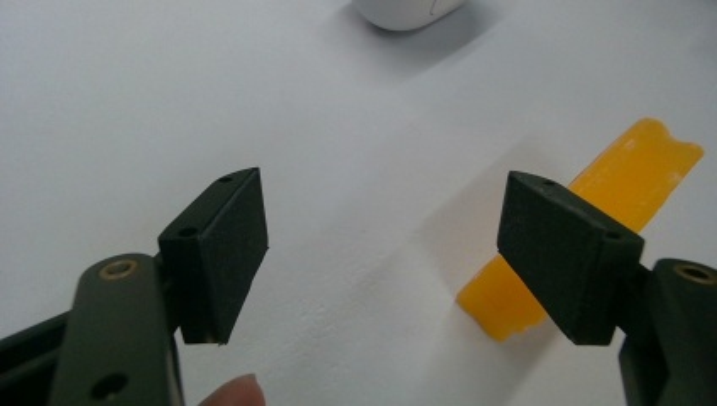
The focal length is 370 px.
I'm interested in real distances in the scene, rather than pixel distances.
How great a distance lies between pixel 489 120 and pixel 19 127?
283 millimetres

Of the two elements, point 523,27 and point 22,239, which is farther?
point 523,27

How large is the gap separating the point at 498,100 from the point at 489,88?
1.2cm

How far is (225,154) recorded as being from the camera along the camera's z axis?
210 mm

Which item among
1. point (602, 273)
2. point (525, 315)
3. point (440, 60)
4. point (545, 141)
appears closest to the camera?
point (602, 273)

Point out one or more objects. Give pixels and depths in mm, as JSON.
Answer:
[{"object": "orange block", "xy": [624, 173], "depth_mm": 146}]

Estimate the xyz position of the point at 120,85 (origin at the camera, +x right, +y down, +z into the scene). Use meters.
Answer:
(-0.150, -0.075, 0.232)

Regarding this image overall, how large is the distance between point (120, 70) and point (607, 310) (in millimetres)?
286

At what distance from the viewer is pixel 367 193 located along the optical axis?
0.203 m

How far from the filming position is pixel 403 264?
0.184m

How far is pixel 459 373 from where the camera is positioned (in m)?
0.161

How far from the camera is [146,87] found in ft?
0.762

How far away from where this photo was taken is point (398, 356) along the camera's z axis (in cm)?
16.2

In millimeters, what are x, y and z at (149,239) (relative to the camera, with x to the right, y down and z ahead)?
(-102, 18, 180)

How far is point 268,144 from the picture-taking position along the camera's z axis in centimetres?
21.6

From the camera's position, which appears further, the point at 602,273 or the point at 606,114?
the point at 606,114

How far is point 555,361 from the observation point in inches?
6.56

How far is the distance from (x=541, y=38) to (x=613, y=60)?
5.7cm
